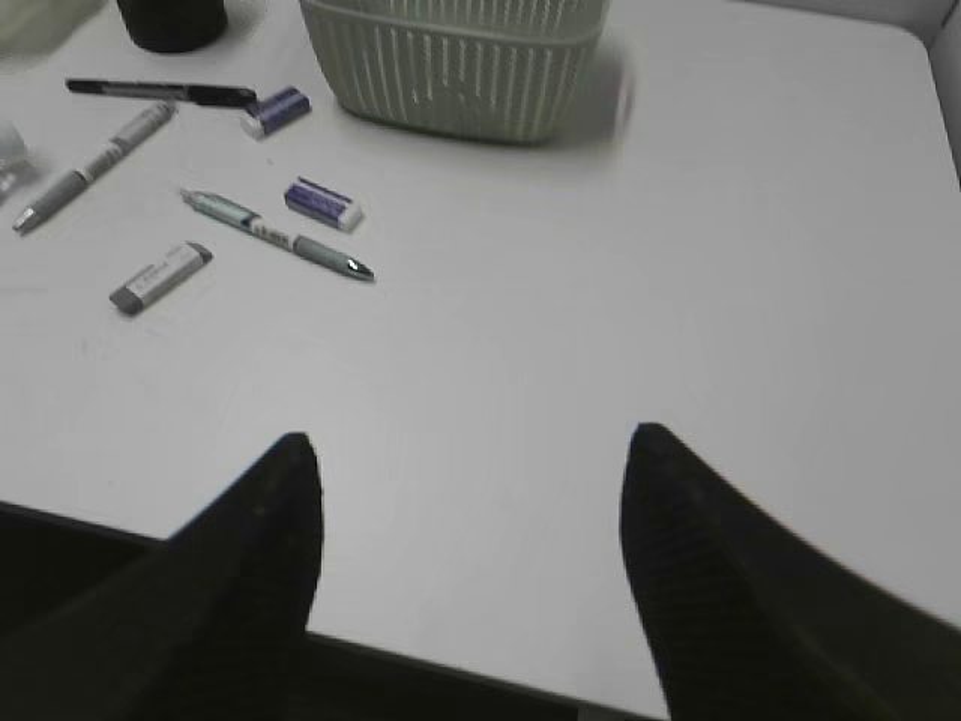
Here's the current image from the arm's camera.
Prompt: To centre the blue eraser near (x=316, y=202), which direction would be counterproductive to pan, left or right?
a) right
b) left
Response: a

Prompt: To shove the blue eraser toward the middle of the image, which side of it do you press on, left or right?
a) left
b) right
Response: a

